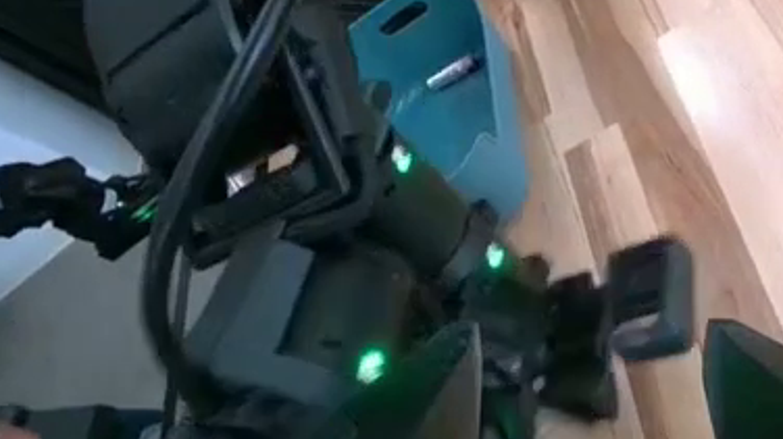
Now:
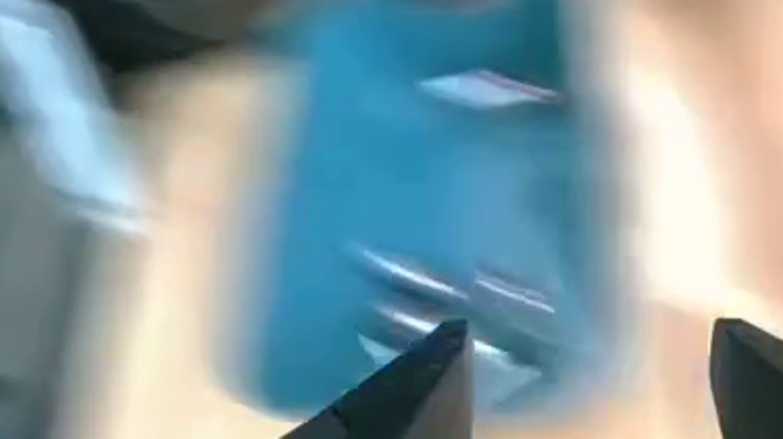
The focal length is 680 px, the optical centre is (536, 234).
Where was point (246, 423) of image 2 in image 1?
hidden
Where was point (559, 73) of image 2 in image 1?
[469, 50]
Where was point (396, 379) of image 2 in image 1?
on the gripper
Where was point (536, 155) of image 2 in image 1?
[467, 102]
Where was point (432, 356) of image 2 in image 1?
on the gripper
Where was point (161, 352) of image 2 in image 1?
hidden
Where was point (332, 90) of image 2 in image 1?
hidden
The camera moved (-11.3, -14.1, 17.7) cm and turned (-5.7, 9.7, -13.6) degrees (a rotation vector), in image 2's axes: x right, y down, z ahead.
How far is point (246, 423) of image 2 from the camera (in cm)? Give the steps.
In image 1: hidden, so can't triangulate
Depth ≈ 33.7 cm
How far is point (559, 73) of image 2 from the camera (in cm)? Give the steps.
In image 1: (469, 50)
Lens distortion: small
Without the rotation = (469, 50) rotated by (5.7, -9.7, 13.6) degrees = (403, -56)
Shift in x = 403 - 559 = -156 px
Pixels from centre = 403 - 536 = -133 px
Depth = (focal length × move right - pixels from centre × move ahead) / shift = (680 × (-11.3) - (-133) × 17.7) / (-156) = (-7684 - (-2354.1)) / (-156) = -5329.9 / (-156) = 34.2 cm
